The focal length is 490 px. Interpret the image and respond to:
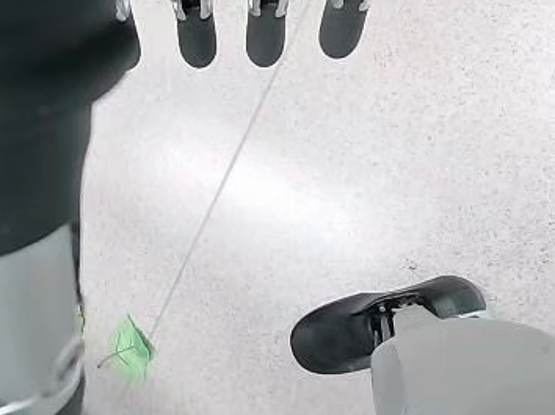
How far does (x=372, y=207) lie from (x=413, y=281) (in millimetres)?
80

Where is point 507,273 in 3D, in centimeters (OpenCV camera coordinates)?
(20.0, 5.7, 48.6)

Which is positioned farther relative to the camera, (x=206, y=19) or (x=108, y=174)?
(x=108, y=174)

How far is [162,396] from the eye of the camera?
1.971 feet

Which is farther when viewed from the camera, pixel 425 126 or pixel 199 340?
pixel 199 340

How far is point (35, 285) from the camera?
0.214 feet

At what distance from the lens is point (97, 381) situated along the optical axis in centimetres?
64.1

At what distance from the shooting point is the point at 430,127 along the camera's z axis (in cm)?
51.7

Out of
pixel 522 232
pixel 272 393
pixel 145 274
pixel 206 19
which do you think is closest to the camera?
pixel 206 19

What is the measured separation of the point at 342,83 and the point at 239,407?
374 mm

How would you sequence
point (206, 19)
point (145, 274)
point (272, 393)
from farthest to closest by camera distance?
point (145, 274), point (272, 393), point (206, 19)

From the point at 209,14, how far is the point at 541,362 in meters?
0.193

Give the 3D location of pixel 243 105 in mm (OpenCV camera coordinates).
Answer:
(-41, -124, 598)

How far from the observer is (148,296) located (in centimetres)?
62.6

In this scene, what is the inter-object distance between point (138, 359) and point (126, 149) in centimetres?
27.9

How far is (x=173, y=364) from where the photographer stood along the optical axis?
1.968 feet

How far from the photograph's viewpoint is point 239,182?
592 millimetres

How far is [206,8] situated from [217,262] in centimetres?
44.9

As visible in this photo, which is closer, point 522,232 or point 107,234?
point 522,232

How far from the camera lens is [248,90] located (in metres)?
0.597

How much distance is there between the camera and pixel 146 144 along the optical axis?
2.139ft

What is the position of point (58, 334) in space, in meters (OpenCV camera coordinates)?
(-0.033, 0.019, 0.073)

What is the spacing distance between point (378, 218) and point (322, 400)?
19.3 cm
